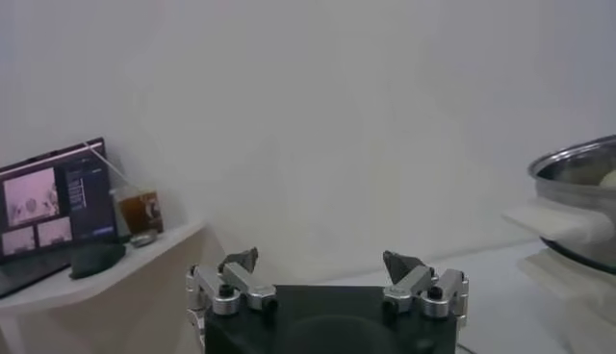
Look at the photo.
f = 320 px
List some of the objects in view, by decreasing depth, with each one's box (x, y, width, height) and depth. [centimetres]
black laptop: [0, 139, 117, 158], 78.9 cm
plastic cup of brown drink: [114, 187, 50, 48], 68.7 cm
small silver object: [130, 229, 28, 19], 61.7 cm
black computer mouse: [70, 243, 56, 36], 50.2 cm
white electric cooking pot: [503, 136, 113, 138], 27.0 cm

